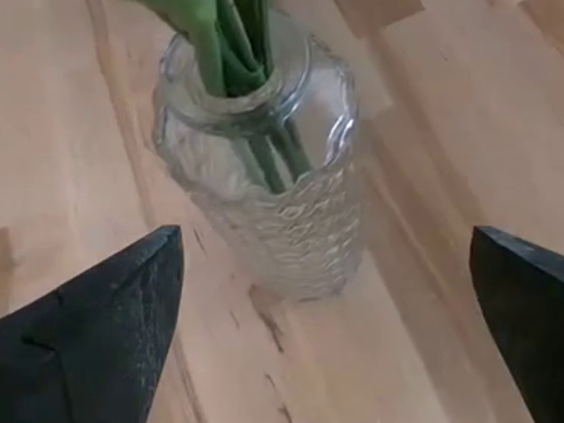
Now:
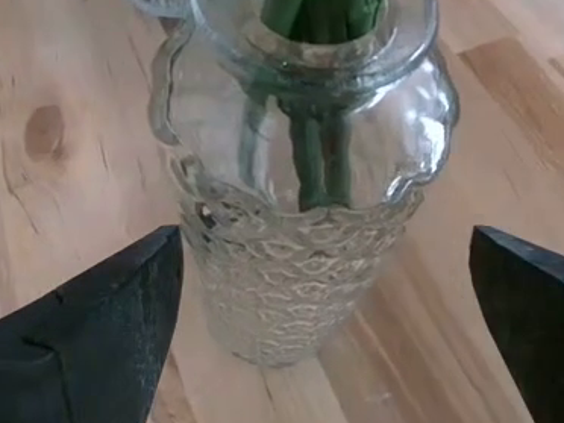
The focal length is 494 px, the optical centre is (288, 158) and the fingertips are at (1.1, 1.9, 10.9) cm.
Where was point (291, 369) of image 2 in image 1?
[343, 293]
